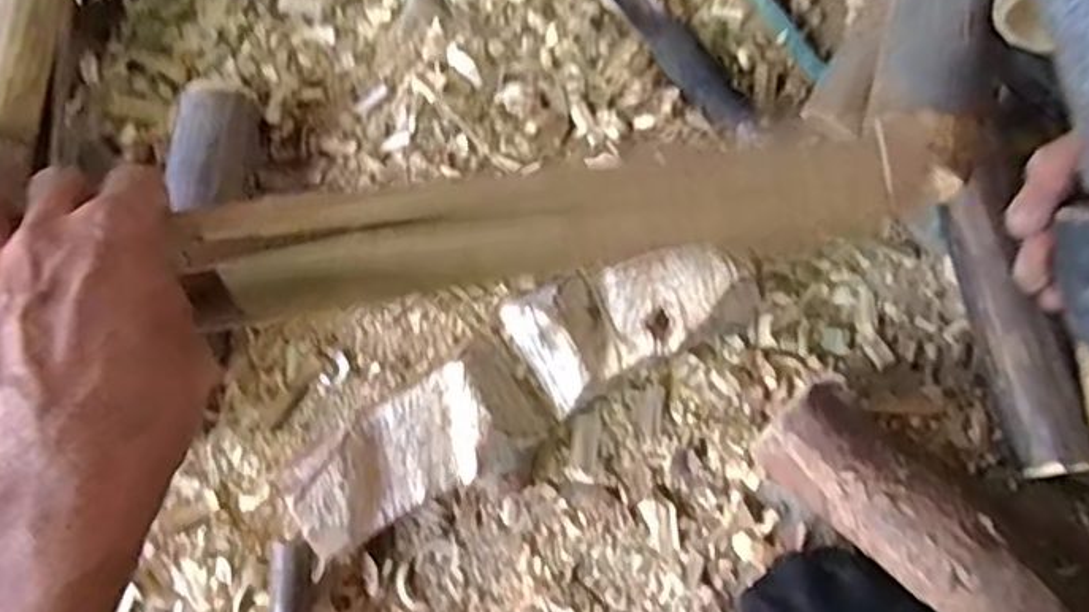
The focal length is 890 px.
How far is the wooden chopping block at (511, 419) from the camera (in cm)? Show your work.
Edges: (296, 536), (716, 254)
Actual size ≈ 33.3 cm
Size in pixels = sqrt((716 - 296)^2 + (536 - 254)^2) = 506 px
Depth = focal length * actual size / size in pixels = 890 * 33.3 / 506 = 58.6 cm
